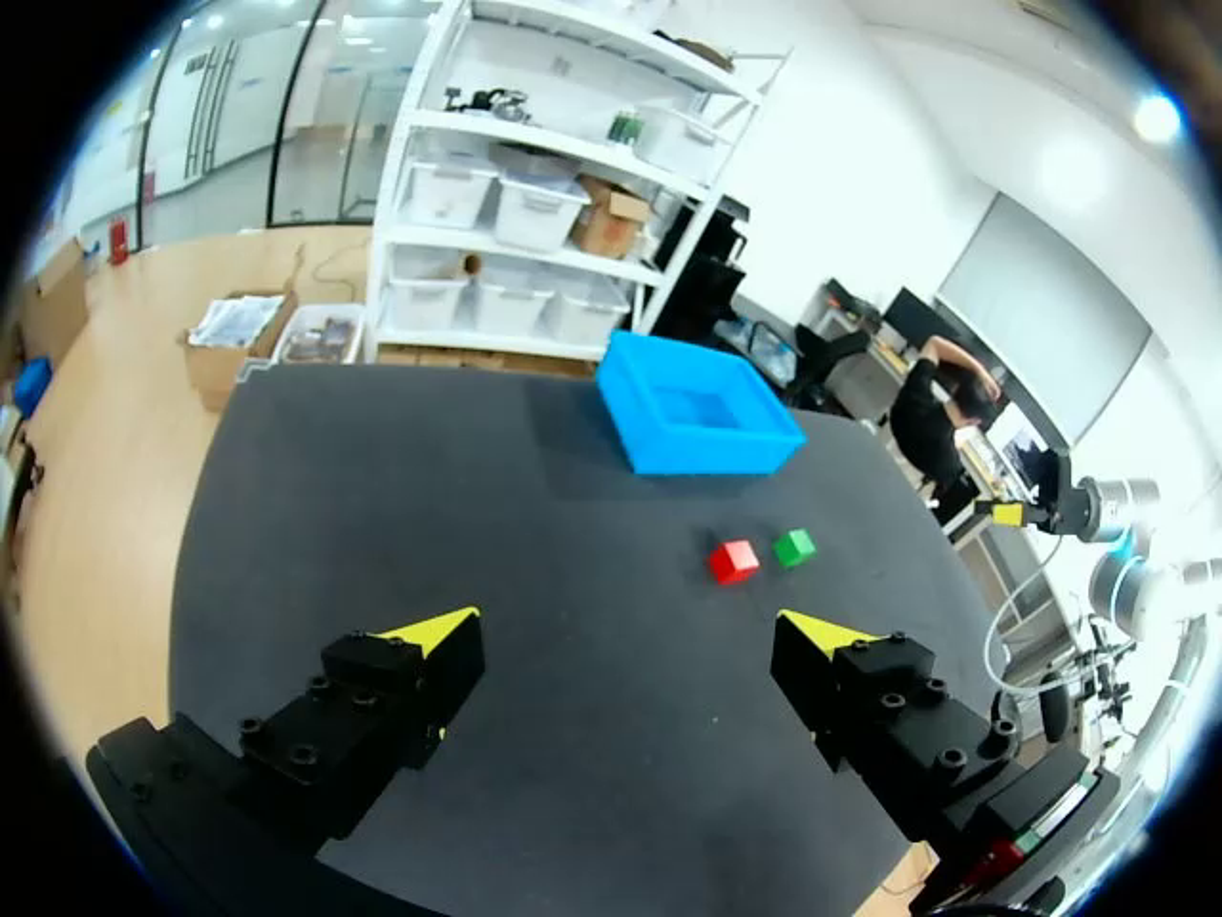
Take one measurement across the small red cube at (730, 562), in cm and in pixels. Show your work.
True size ~ 4.3 cm
Edges: (712, 572), (753, 552)
Apparent size = sqrt((753 - 712)**2 + (572 - 552)**2) = 46 px
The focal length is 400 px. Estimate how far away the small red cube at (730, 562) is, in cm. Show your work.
Depth = focal length * true size / apparent size = 400 * 4.3 / 46 = 37.4 cm
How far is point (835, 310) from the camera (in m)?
2.296
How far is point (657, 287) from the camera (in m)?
1.520
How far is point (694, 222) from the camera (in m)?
1.324
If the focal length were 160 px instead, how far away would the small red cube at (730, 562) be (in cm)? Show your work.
Depth = focal length * true size / apparent size = 160 * 4.3 / 46 = 15.0 cm
